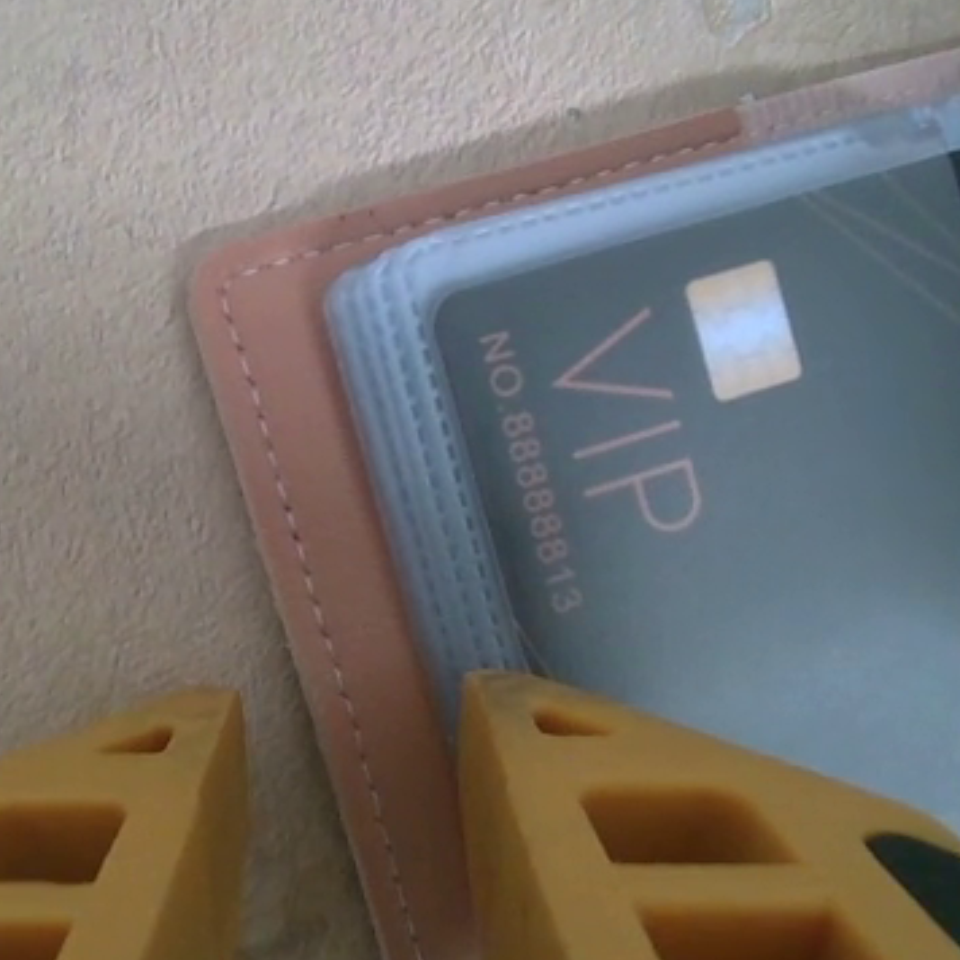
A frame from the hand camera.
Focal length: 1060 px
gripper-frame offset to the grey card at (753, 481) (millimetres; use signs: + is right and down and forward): [+38, -17, +14]
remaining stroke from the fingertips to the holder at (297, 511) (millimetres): 11
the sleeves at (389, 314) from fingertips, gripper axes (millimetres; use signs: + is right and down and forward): [+4, -32, +17]
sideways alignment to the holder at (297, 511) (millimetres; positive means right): -5
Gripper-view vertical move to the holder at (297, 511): up
